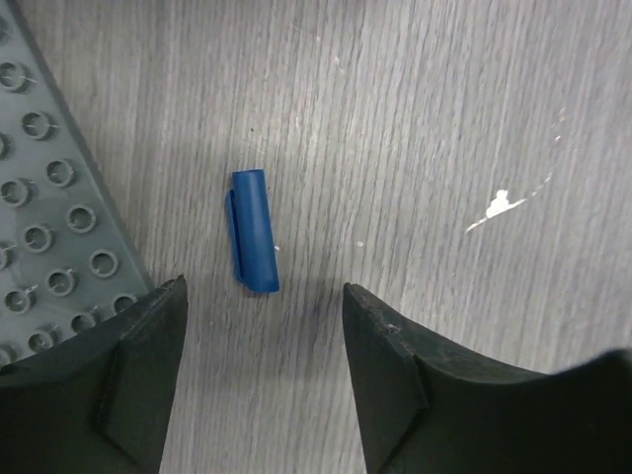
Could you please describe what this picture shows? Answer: A small blue cap-like object lies on a worn grey wood-grain surface between two dark gripper fingers, with part of a grey studded plate at the left.
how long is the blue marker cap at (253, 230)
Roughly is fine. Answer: approximately 0.04 m
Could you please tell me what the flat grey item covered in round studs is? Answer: A toy building-brick baseplate
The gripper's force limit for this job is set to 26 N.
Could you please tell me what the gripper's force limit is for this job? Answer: The gripper's force limit is 26 N.
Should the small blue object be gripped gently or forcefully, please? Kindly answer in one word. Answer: Gently
